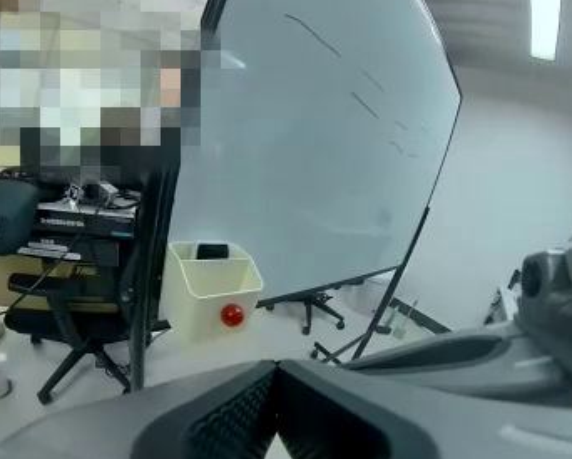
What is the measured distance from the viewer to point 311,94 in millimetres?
399

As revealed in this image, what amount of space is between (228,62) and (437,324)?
91.79 inches

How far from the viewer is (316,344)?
1.60 m

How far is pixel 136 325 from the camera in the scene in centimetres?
32.8

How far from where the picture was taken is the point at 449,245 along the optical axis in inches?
74.86

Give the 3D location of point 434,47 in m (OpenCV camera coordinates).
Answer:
(0.474, -0.563, 0.636)

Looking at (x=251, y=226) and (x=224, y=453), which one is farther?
(x=251, y=226)

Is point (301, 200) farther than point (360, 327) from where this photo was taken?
No

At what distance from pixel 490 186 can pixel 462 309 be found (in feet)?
3.25

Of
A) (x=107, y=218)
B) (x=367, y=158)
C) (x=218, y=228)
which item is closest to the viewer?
(x=218, y=228)

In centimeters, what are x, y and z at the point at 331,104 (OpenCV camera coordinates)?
(8.8, -23.1, 43.9)

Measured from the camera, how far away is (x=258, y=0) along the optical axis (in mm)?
272

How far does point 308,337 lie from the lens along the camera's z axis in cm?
168.3

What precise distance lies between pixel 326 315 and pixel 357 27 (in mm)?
1935

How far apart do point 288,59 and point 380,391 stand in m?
0.41

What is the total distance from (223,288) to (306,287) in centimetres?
31.0

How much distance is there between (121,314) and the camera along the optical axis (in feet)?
2.53

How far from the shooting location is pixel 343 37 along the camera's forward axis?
15.40 inches

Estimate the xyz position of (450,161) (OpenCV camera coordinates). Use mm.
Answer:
(1394, -564, 1913)

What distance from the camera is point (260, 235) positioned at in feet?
1.47

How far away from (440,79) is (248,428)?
41.11 inches

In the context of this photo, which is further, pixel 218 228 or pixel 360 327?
pixel 360 327

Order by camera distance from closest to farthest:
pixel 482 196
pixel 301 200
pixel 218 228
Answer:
pixel 218 228 < pixel 301 200 < pixel 482 196
